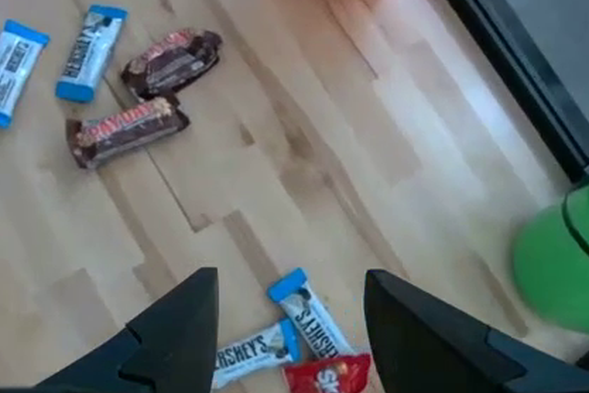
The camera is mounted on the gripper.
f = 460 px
With 20 centimetres more along my pointing direction, would I still be short of the dark brown candy bar seen at <180, 58>?
(A) Yes (B) No
A

Forward gap along the gripper's pointing direction between gripper tips and the red pack seen at <326, 382>?
(A) 19 centimetres (B) 11 centimetres
A

Is the dark brown candy bar seen at <180, 58> on the left or right of the gripper as seen in the photo?
(A) left (B) right
A

Tell me if the red pack seen at <326, 382> is further right than the fingers.
(A) No (B) Yes
B

In camera terms, does the TCP go up or down to point at the red pack seen at <326, 382>?
(A) down (B) up
A

